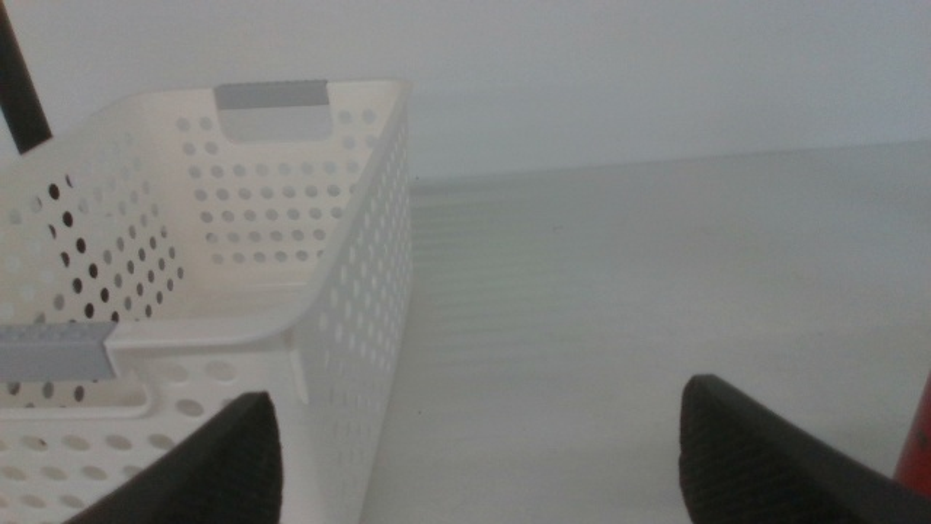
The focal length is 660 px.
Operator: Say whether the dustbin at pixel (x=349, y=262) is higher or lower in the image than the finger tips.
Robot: higher
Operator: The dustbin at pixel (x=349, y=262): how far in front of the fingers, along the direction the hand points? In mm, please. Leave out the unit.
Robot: 140
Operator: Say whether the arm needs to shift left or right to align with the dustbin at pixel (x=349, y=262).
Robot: left
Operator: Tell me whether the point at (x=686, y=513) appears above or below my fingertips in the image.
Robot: below
